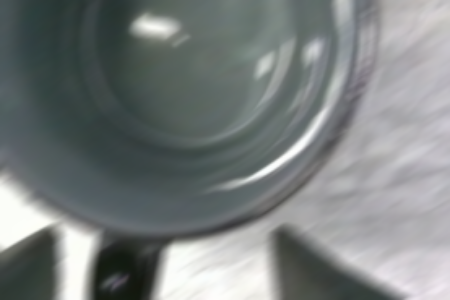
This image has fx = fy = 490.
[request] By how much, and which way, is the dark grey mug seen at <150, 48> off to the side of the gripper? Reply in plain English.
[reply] 0.7 cm to the left to line up with the dark grey mug seen at <150, 48>.
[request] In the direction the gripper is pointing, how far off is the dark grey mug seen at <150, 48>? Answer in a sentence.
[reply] I'd say 7.1 cm.
